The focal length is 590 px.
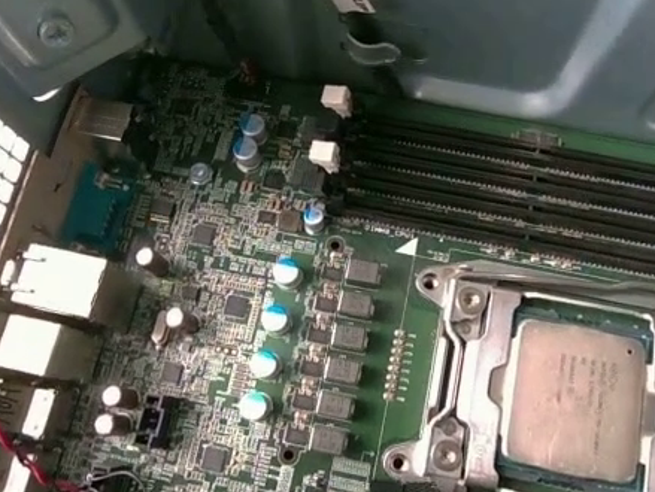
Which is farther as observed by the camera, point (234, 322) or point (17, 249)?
point (234, 322)

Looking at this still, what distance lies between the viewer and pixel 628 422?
0.537ft

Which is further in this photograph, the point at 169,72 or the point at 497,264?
the point at 169,72

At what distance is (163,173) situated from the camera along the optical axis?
0.667 ft

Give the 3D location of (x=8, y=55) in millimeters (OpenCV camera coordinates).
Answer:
(-75, -45, 143)

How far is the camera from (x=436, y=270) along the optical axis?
0.186 meters

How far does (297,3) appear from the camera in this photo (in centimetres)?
17.5

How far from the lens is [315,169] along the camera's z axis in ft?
0.616

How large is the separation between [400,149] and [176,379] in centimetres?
10.3

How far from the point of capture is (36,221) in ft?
0.565

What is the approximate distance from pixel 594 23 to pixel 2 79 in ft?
0.504

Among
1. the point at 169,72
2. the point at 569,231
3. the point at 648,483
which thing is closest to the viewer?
the point at 648,483

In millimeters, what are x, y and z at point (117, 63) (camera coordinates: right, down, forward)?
(-68, -59, 195)

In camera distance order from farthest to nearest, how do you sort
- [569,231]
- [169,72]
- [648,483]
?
[169,72]
[569,231]
[648,483]

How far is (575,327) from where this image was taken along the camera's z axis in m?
0.172

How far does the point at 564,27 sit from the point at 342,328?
4.22 inches

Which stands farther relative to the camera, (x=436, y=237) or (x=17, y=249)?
(x=436, y=237)

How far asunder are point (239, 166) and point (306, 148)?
0.023 metres

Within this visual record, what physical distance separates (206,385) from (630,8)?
15.8 cm

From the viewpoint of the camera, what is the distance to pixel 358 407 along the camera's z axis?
0.177 meters

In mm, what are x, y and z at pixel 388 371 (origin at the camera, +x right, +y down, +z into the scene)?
(19, 39, 179)

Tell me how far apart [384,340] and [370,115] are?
0.076 meters

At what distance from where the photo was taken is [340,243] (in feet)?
0.630
